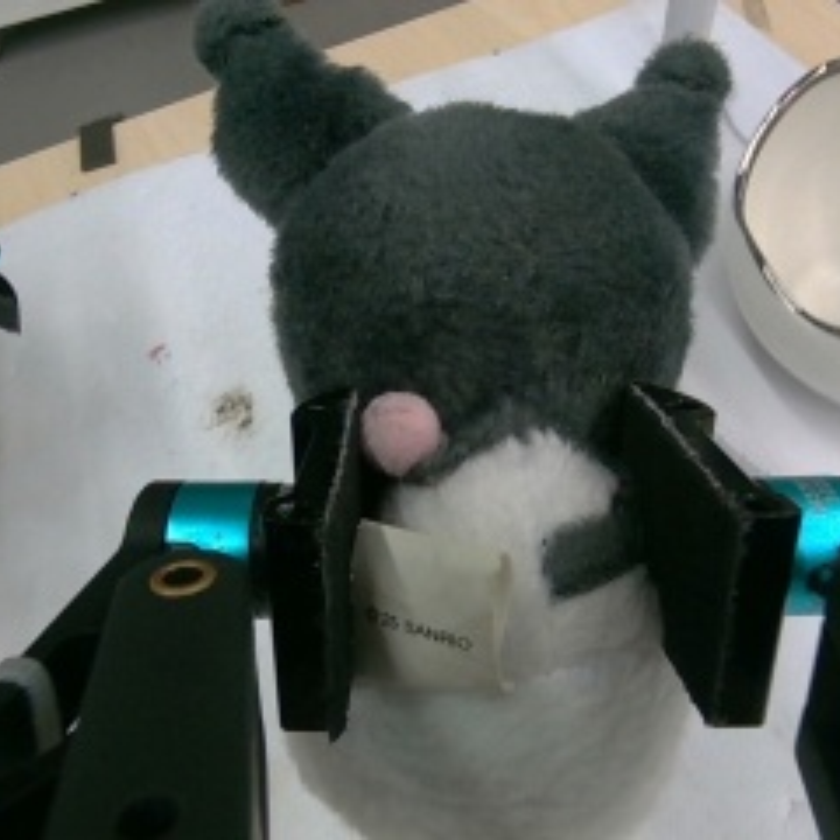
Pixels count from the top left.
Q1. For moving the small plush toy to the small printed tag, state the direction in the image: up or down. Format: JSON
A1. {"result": "down"}

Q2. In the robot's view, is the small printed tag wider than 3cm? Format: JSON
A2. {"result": false}

